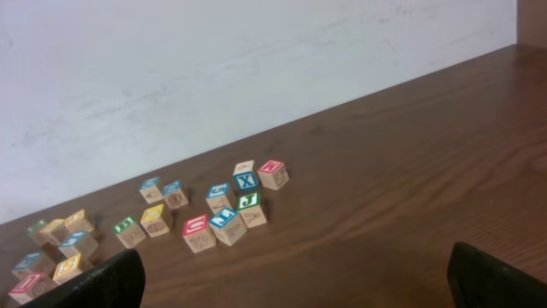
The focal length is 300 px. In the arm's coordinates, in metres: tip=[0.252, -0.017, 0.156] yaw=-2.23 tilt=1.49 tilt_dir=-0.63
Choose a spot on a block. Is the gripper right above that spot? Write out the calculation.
Block: pixel (228, 225)
Going straight down, the gripper lands: below the picture
Error right in the picture ≈ -0.120 m
Error up in the picture ≈ 0.207 m
Picture right, in the arm's axes = (cos(yaw), sin(yaw)) = (cos(-2.23), sin(-2.23)) = (-0.612, -0.790)
Picture up, in the arm's axes = (-sin(yaw), cos(yaw)) = (0.790, -0.612)
Move = error right · picture right + error up · picture up = -0.120 · (-0.612, -0.790) + 0.207 · (0.790, -0.612) = (0.237, -0.032) m
Goal = tip + move = (0.252, -0.017) + (0.237, -0.032) = (0.489, -0.049) m
Length of the move = √(0.237² + (-0.032)²) = 0.239 m
Lined up (within 0.02 m)? 0.239 ≥ 0.02, so no
